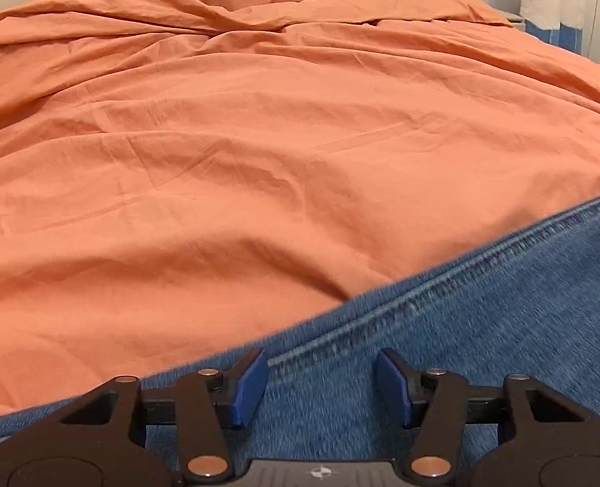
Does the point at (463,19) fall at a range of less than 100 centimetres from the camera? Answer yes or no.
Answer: yes
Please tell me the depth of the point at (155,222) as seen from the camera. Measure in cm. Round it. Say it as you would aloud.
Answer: twenty-one centimetres
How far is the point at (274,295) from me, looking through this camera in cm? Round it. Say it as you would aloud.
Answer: eighteen centimetres
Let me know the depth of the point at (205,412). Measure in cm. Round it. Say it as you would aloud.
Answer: eight centimetres
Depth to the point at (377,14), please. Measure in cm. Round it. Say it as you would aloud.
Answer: fifty-nine centimetres
